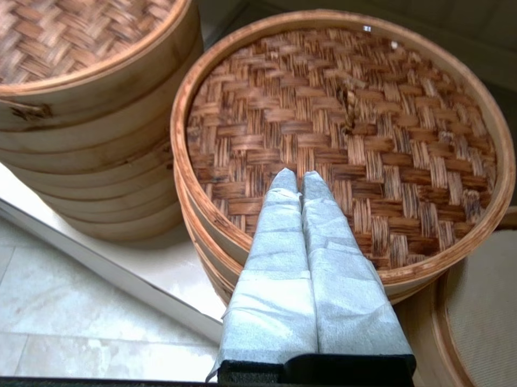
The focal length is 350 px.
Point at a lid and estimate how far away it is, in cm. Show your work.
Location: (353, 135)
Edges: (174, 156), (514, 158)
Size in pixels = sqrt((514 - 174)**2 + (158 - 156)**2) = 340 px
True size ~ 26.1 cm
Distance = focal length * true size / size in pixels = 350 * 26.1 / 340 = 26.9 cm
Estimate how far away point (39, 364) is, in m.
1.34
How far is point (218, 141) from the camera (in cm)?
27.5
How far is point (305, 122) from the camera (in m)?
0.28
